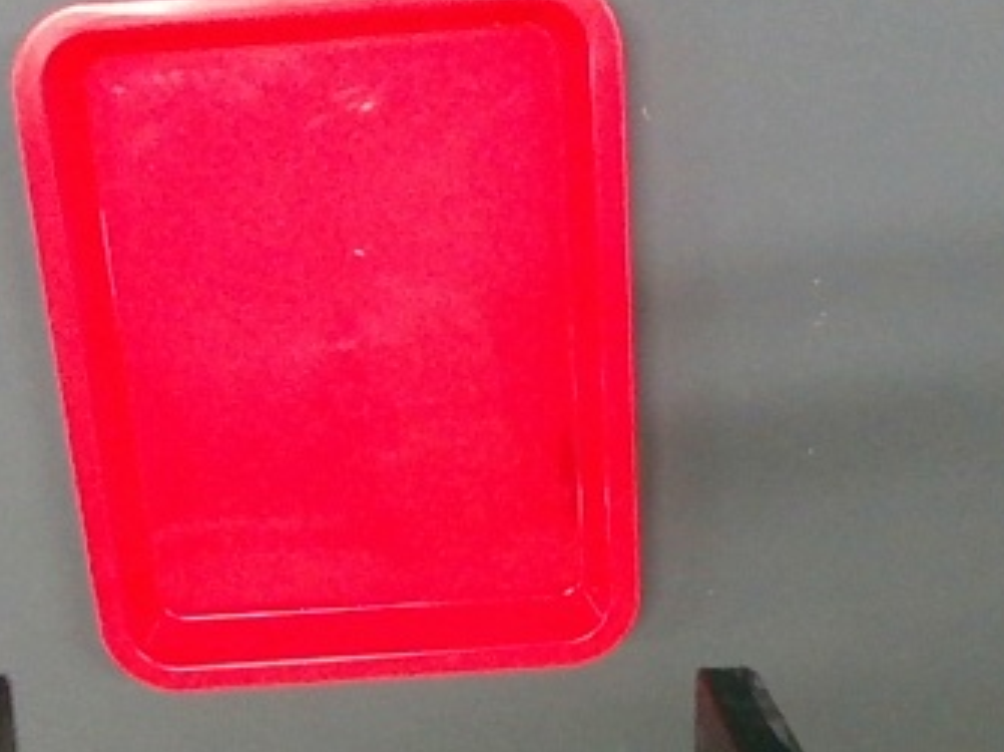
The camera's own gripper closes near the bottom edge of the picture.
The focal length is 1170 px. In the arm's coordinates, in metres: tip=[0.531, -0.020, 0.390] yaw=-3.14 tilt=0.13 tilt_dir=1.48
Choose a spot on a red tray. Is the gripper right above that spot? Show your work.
Red tray: pixel (335, 326)
Where the gripper would land: (420, 257)
Gap right in the image ≈ -0.042 m
Gap up in the image ≈ -0.034 m
Image right, in the arm's axes = (cos(yaw), sin(yaw)) = (cos(-3.14), sin(-3.14)) = (-1.000, -0.002)
Image up, in the arm's axes = (-sin(yaw), cos(yaw)) = (0.002, -1.000)
Move = gap right × image right + gap up × image up = -0.042 × (-1.000, -0.002) + (-0.034) × (0.002, -1.000) = (0.042, 0.034) m
New position = tip + move = (0.531, -0.020) + (0.042, 0.034) = (0.573, 0.014) m
Length of the move = √(0.042² + 0.034²) = 0.054 m
Lined up (within 0.02 m)? 0.054 ≥ 0.02, so no
